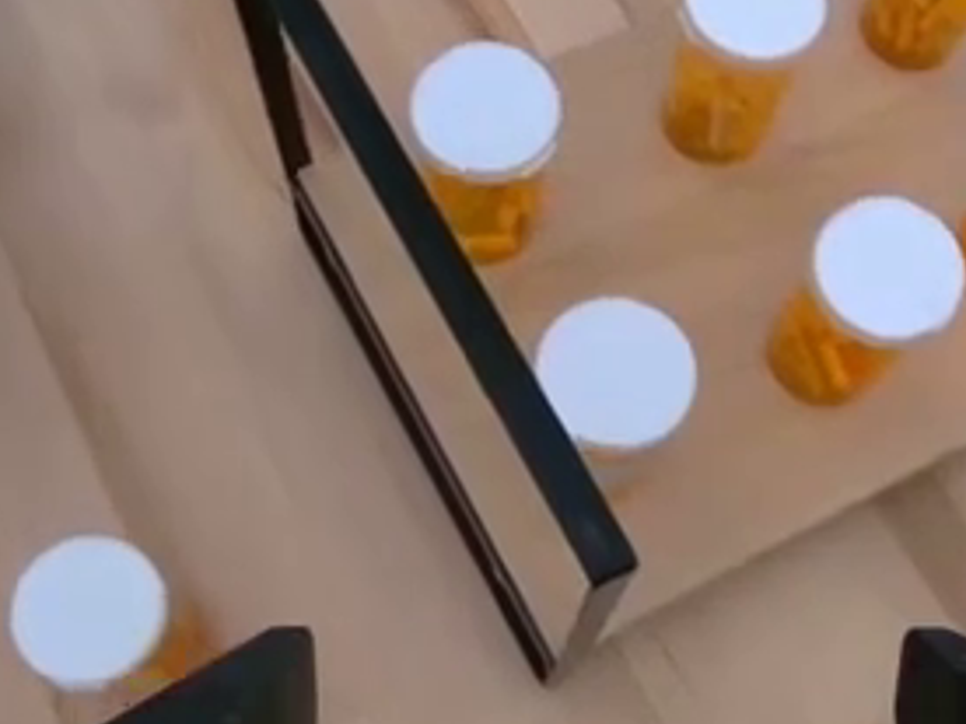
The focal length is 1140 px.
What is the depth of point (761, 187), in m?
0.416
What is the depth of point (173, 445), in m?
0.425
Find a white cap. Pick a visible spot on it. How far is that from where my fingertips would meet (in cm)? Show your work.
Where the fingertips would meet: at (624, 669), depth ≈ 10.9 cm
White cap: at (617, 375), depth ≈ 31.9 cm
Ahead = object depth − fingertip depth = 31.9 − 10.9 = 21.0 cm
Right of the fingertips ≈ 1.8 cm
Down from the fingertips ≈ -4.6 cm
Straight-line distance = √(ahead² + right² + down²) = √(21.0² + 1.8² + (-4.6)²) = 21.6 cm
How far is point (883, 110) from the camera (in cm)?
42.7
